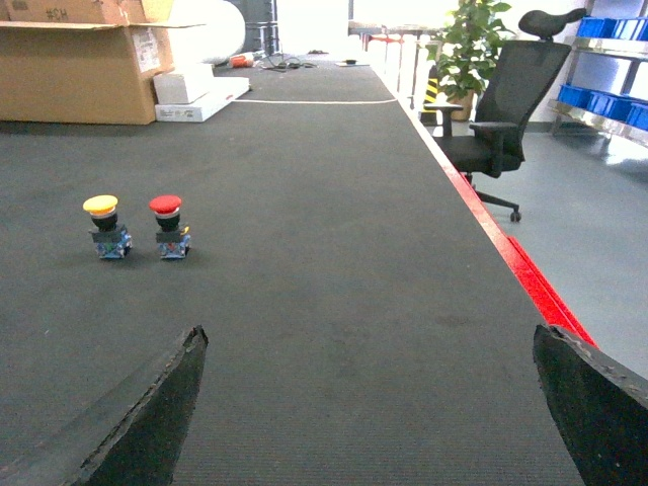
The z-distance from the camera to pixel (x=228, y=142) is 1.01 m.
Along the camera's viewing axis, pixel (x=224, y=454) is 0.31 m out.
Of pixel (x=267, y=105) and pixel (x=436, y=386), the one with the larger depth is pixel (x=267, y=105).
